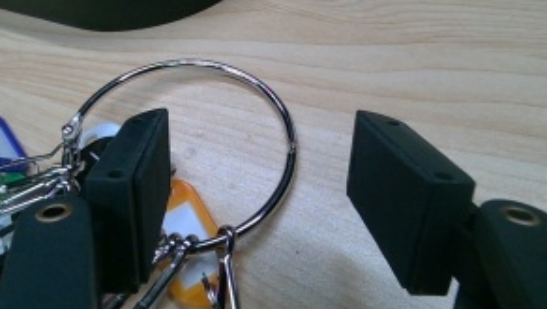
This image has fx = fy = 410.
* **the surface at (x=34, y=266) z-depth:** 5.5 cm.
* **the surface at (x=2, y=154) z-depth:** 14.8 cm.
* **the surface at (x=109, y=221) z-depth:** 7.1 cm.
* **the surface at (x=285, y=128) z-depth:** 15.6 cm.
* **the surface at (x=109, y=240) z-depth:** 7.2 cm.
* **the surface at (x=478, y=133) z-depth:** 15.0 cm.
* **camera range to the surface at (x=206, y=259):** 12.4 cm.
